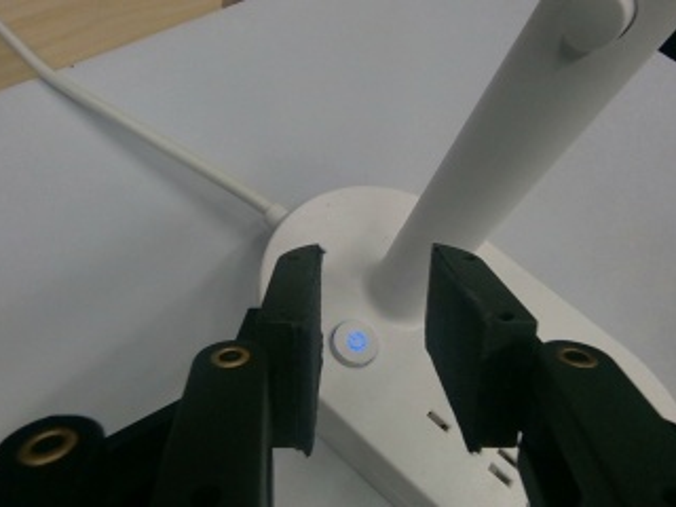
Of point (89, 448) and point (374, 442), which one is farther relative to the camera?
point (374, 442)

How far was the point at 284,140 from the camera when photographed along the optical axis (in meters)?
0.24

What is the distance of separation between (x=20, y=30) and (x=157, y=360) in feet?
0.75

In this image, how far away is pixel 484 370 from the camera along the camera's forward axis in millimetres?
76

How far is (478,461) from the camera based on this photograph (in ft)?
0.47

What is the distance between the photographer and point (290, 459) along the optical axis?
15.8 centimetres

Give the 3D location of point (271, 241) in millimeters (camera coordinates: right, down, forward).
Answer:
(-24, -4, 168)

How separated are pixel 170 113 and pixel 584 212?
0.23 m

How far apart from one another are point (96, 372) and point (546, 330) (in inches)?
6.51

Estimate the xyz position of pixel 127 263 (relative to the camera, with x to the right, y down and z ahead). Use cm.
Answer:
(-8.4, 0.4, 18.2)

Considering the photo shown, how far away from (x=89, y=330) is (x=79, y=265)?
2.8 cm

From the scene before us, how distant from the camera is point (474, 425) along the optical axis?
0.08 metres

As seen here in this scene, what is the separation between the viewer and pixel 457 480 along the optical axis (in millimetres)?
138

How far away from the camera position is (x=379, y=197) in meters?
0.19

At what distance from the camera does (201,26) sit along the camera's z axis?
272mm

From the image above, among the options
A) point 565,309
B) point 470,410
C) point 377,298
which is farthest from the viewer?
point 565,309

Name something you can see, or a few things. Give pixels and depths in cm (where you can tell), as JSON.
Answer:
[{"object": "small round button", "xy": [353, 343], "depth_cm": 15.1}, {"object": "white cable", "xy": [155, 142]}]

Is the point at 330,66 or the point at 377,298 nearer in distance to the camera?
the point at 377,298
